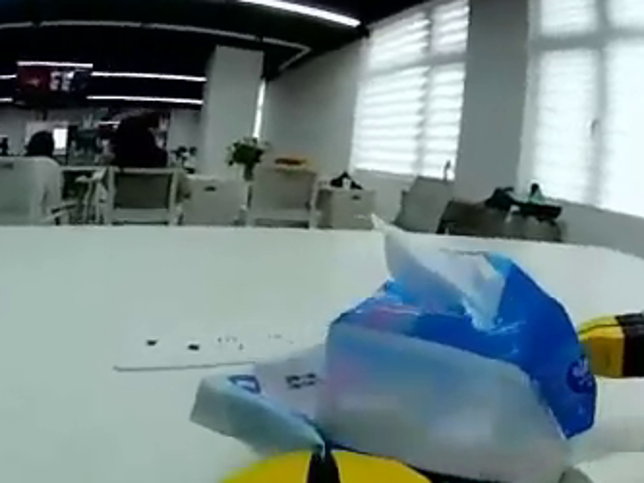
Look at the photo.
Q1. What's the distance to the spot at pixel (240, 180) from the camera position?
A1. The camera is 3.04 meters from the spot at pixel (240, 180).

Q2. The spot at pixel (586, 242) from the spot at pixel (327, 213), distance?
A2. 1.94 meters

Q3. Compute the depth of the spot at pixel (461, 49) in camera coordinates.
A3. I'd estimate 3.06 meters.

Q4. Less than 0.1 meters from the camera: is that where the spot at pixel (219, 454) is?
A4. No.

